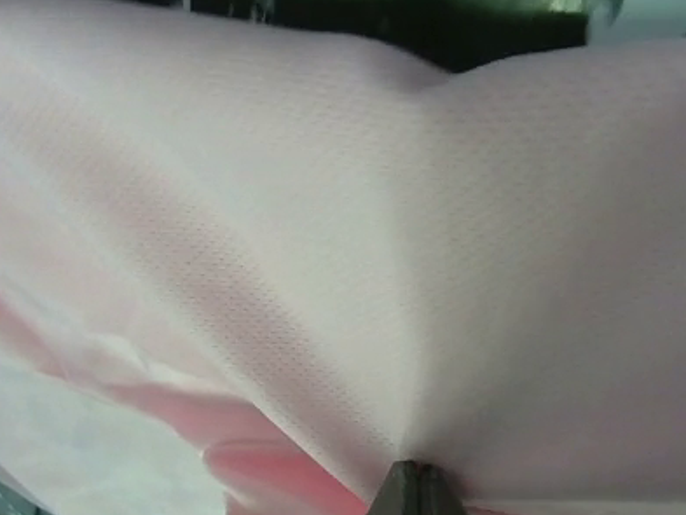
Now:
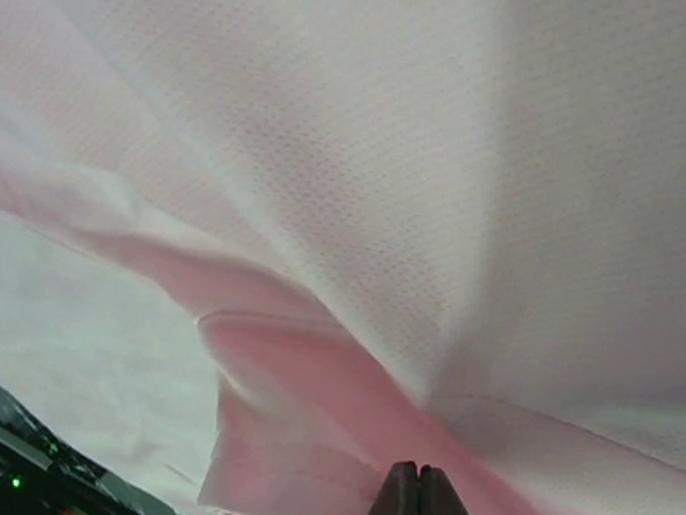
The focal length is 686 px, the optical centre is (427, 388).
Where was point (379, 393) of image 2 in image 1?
out of view
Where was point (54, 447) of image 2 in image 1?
out of view
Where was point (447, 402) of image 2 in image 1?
out of view
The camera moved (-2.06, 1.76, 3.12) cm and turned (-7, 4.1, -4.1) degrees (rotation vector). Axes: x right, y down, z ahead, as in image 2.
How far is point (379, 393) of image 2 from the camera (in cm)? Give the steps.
Same point in image 1: out of view, so can't triangulate
Estimated depth ~ 16.4 cm
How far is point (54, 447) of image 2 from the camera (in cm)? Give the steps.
Same point in image 1: out of view, so can't triangulate
Estimated depth ~ 48.5 cm
